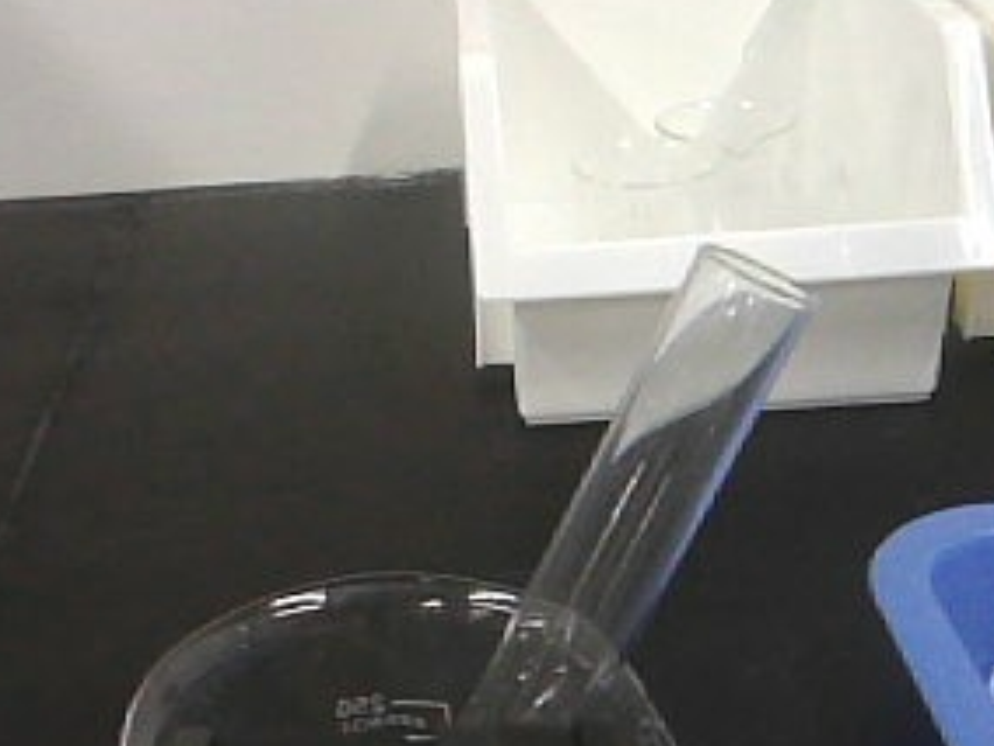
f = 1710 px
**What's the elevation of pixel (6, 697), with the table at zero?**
roughly 0 millimetres

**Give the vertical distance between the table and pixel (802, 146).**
roughly 46 millimetres

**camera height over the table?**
roughly 251 millimetres

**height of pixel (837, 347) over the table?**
roughly 22 millimetres

